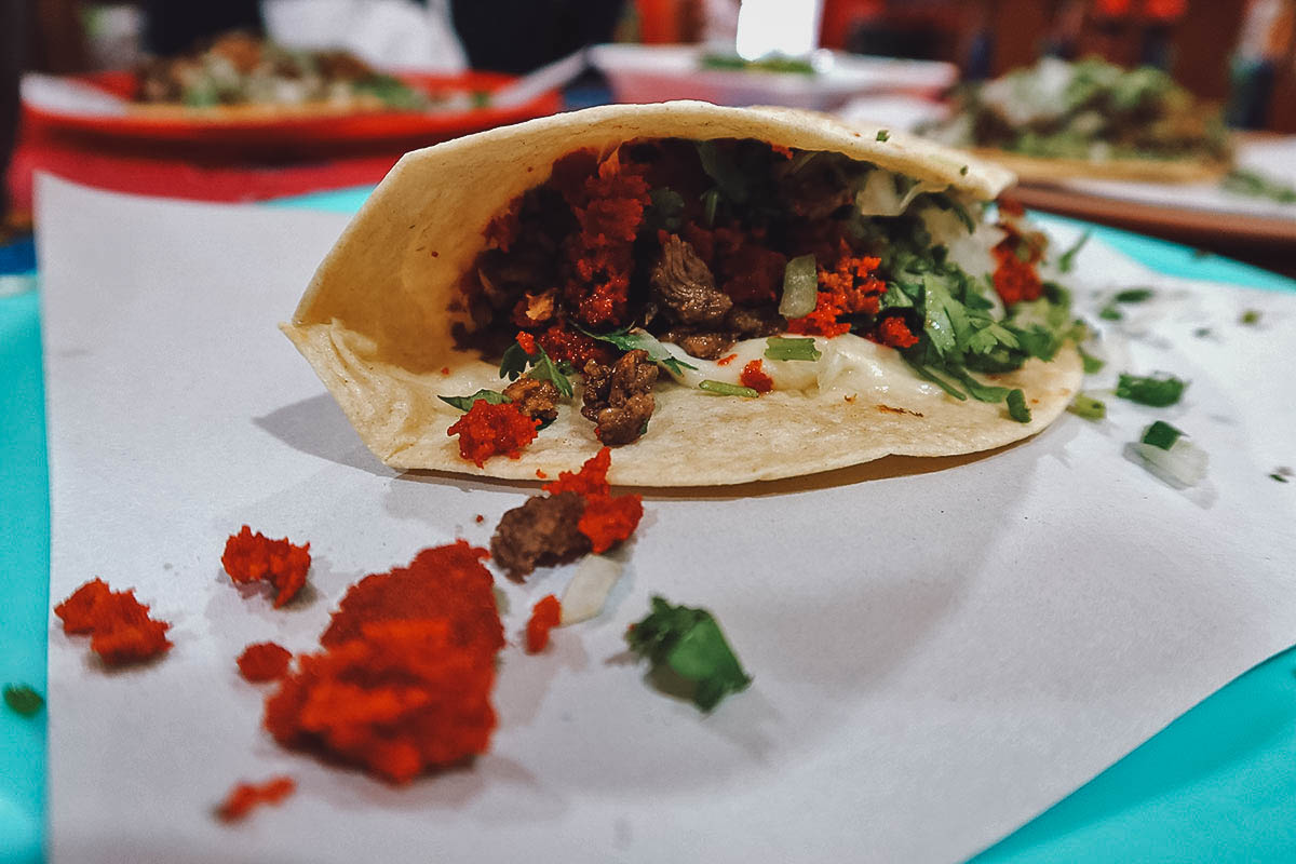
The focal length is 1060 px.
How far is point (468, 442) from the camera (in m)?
0.18
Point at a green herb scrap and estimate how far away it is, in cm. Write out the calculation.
Position in the image: (688, 653)
Opposite edges: (644, 618), (737, 692)
Size in the image = sqrt((737 - 644)^2 + (692 - 618)^2) = 119 px
Physical size ≈ 1.6 cm
Depth = focal length * physical size / size in the image = 1060 * 1.6 / 119 = 14.3 cm
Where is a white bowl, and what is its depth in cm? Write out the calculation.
Position in the image: (758, 83)
Opposite edges: (595, 65), (953, 80)
Size in the image = sqrt((953 - 595)^2 + (80 - 65)^2) = 358 px
Physical size ≈ 17.5 cm
Depth = focal length * physical size / size in the image = 1060 * 17.5 / 358 = 51.8 cm
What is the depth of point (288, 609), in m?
0.16
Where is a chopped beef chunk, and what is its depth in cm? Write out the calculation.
Position in the image: (539, 534)
Opposite edges: (494, 559), (583, 511)
Size in the image = sqrt((583 - 494)^2 + (559 - 511)^2) = 101 px
Physical size ≈ 1.6 cm
Depth = focal length * physical size / size in the image = 1060 * 1.6 / 101 = 16.8 cm
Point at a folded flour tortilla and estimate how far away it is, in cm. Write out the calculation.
Position in the image: (691, 433)
Opposite edges: (309, 291), (1080, 368)
Size in the image = sqrt((1080 - 309)^2 + (368 - 291)^2) = 775 px
Physical size ≈ 14.4 cm
Depth = focal length * physical size / size in the image = 1060 * 14.4 / 775 = 19.7 cm
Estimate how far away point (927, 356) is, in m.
0.21
